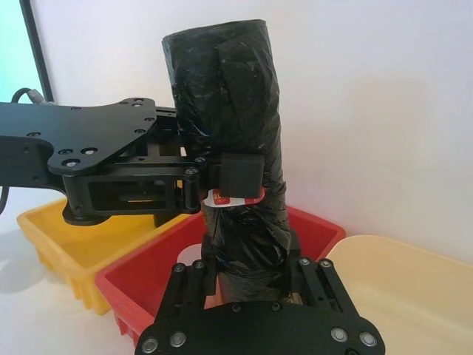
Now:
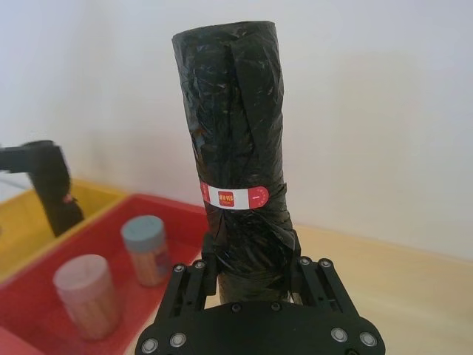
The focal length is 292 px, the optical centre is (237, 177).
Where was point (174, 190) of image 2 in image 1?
hidden
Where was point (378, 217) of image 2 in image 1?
out of view
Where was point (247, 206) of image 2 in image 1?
moved
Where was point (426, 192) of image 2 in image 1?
out of view
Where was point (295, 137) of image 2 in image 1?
[427, 145]
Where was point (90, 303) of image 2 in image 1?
hidden
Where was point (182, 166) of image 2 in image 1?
hidden
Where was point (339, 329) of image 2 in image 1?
on the gripper
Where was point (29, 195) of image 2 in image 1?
hidden
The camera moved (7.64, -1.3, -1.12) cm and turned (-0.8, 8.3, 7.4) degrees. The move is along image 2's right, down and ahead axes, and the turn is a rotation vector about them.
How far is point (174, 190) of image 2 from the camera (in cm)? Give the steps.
In image 1: hidden, so can't triangulate
Depth by eye ≈ 45.9 cm
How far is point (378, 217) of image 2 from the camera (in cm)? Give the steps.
In image 1: out of view, so can't triangulate
Depth by eye ≈ 32.0 cm
